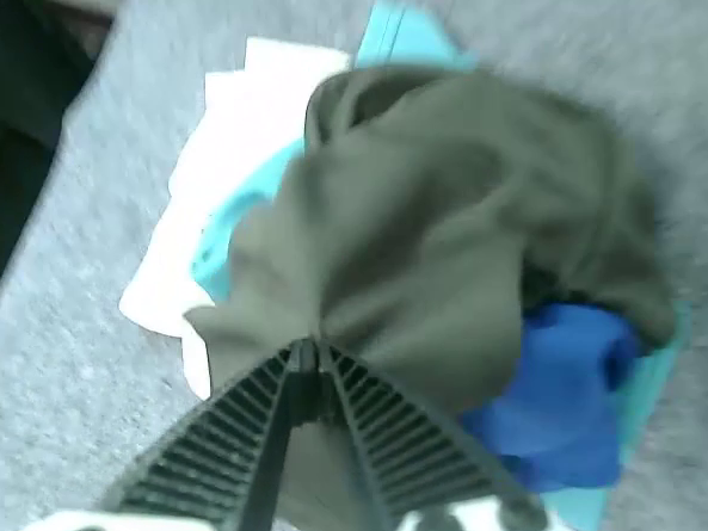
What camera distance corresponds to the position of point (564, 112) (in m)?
0.209

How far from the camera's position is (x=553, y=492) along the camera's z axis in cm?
22.8

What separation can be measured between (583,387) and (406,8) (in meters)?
0.220

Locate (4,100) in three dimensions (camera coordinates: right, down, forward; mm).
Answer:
(-323, -152, 494)

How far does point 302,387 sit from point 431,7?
0.824 feet

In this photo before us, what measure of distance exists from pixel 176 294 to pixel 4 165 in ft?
1.829

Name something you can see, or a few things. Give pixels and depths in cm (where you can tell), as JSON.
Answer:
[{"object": "olive shirt", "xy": [444, 251]}, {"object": "teal shirt", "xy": [235, 221]}, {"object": "white shirt", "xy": [235, 109], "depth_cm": 32.4}, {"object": "blue shirt", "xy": [558, 383], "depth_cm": 18.4}]

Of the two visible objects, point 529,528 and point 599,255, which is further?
point 599,255

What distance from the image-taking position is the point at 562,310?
0.192 m

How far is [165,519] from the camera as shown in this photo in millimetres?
75

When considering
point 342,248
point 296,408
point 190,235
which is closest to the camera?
point 296,408

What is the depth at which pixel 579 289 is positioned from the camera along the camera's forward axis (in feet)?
0.633

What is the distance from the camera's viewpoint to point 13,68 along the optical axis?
42.7 centimetres

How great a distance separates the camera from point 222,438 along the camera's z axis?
0.306 feet

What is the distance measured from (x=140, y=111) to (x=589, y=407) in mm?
307

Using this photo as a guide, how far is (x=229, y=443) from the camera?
93 millimetres

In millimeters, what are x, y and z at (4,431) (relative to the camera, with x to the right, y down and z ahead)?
(-224, 106, 344)

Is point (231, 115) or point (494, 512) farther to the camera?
point (231, 115)
